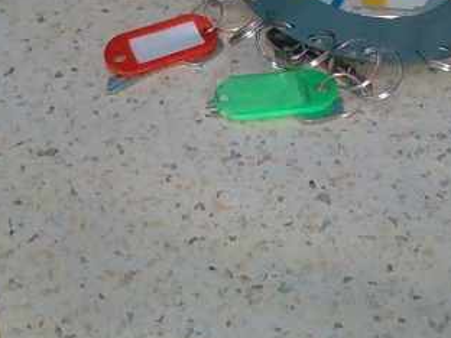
> If the red tag at pixel (159, 44) were moved halfway toward the green tag at pixel (275, 96), would it then be right of the green tag at pixel (275, 96) in the camera's view?
No
> Would pulling the red tag at pixel (159, 44) toward the green tag at pixel (275, 96) mean dragging it to the right in the image?
Yes
